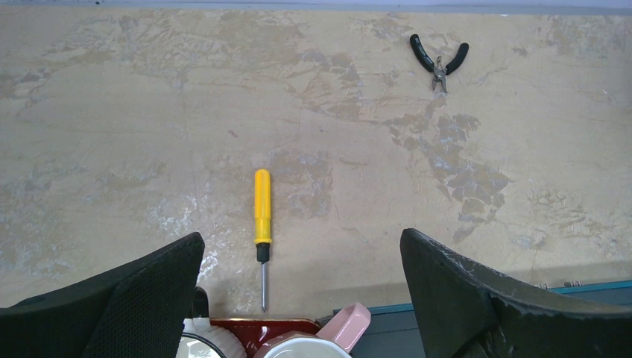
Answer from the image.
TCP lateral offset to the yellow screwdriver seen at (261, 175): left by 5.6 cm
side shift to align with the pink cup handle: right by 2.4 cm
